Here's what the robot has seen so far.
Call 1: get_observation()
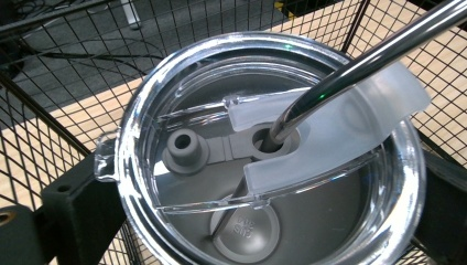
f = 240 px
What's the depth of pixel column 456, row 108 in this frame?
28.8 cm

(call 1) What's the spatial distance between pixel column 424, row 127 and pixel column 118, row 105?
37.8 cm

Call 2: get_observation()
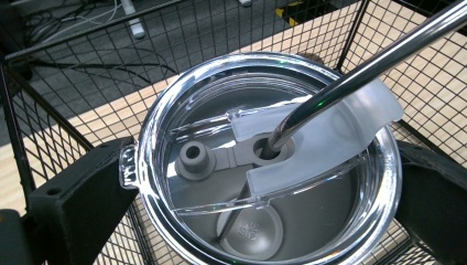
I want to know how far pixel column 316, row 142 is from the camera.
8.1 cm

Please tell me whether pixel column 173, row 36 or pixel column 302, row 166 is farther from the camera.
Pixel column 173, row 36

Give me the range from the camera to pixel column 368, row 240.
7.1 cm

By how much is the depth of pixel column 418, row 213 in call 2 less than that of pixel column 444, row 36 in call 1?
29.2 cm

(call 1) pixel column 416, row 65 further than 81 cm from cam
No

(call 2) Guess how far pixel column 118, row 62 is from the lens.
135.9 cm

